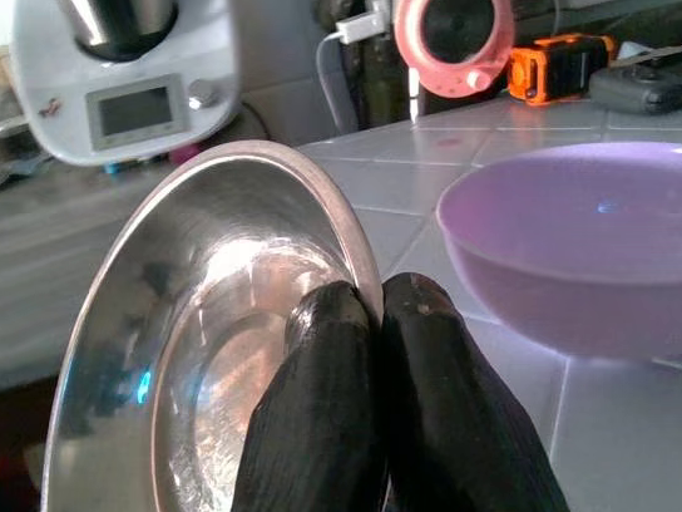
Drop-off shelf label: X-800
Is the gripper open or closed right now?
Closed on a rim
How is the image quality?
Slightly soft and grainy, with bright glare
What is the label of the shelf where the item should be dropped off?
The drop-off shelf label is X-800.
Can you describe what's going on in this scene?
Two black gripper fingers are pinching the rim of a metal bowl, which is tilted on its side. A light purple bowl sits on a white tiled counter to the right. Behind them are a white appliance with a small display, a round pink object and an orange and black item.
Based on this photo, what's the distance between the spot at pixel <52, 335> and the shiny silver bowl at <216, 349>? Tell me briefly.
About 212 mm apart.
